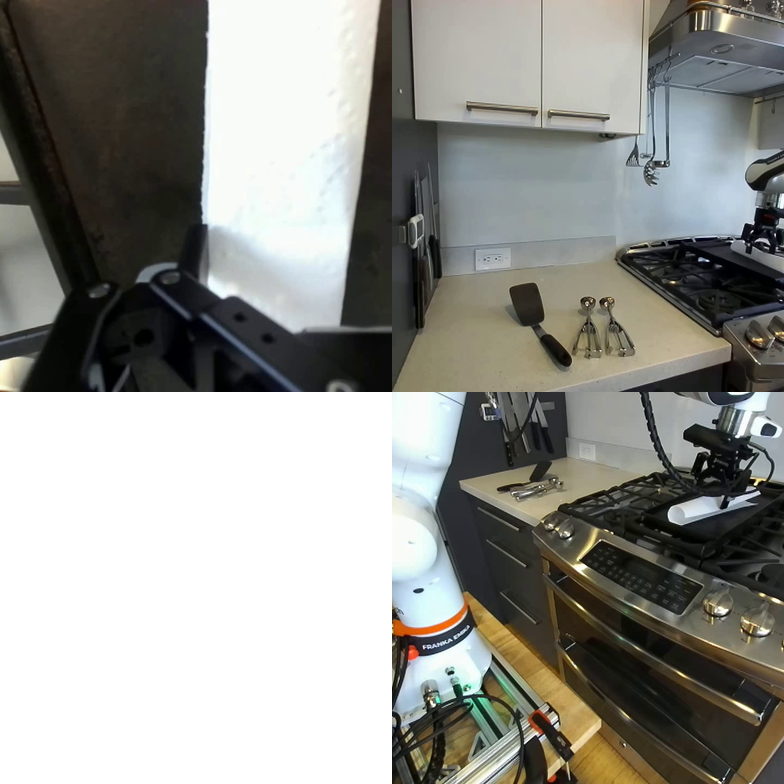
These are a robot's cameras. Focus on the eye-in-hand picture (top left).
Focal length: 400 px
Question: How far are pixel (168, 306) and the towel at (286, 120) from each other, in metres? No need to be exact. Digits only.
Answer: 0.08

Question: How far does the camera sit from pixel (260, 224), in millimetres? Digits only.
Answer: 161

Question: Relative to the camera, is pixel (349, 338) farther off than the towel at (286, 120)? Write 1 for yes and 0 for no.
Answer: 0

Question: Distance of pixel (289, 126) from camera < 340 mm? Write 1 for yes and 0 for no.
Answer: 1

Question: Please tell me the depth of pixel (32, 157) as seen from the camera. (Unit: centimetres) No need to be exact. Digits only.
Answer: 16

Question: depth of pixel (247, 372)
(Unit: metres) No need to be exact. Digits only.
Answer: 0.08

